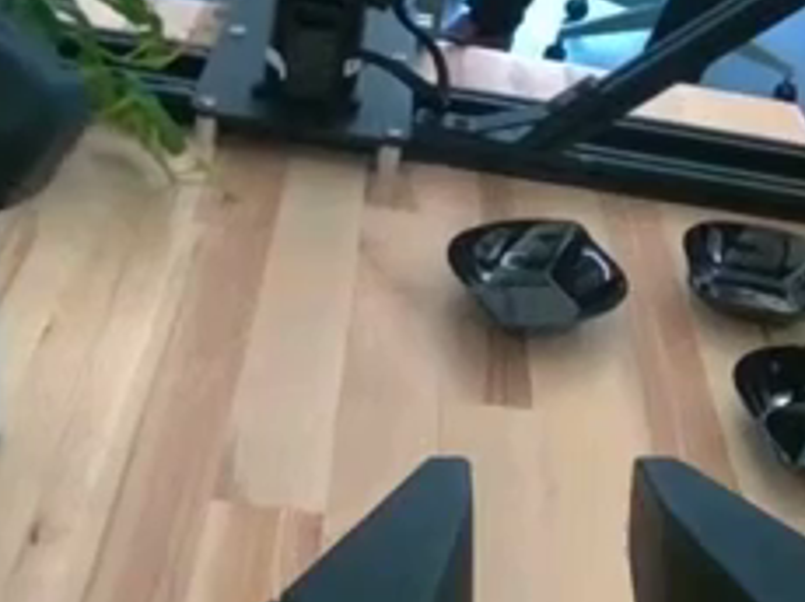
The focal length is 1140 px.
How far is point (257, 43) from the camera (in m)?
0.70
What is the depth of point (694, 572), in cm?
8.6
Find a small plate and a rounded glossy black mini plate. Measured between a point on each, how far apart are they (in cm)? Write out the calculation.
Small plate: pixel (537, 271), depth: about 54.9 cm
Rounded glossy black mini plate: pixel (764, 271), depth: about 61.2 cm
Gap across the image: about 12.7 cm
Depth gap = 61.2 - 54.9 = 6.3 cm
Straight-line distance = sqrt(gap across the image^2 + depth gap^2) = sqrt(12.7^2 + 6.3^2) = 14.2 cm
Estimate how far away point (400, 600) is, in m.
0.07
